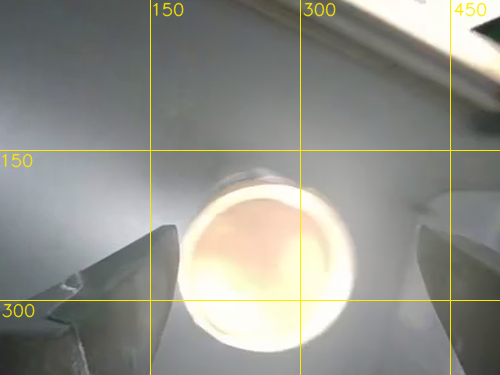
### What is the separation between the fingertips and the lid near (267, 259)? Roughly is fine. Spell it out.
four centimetres

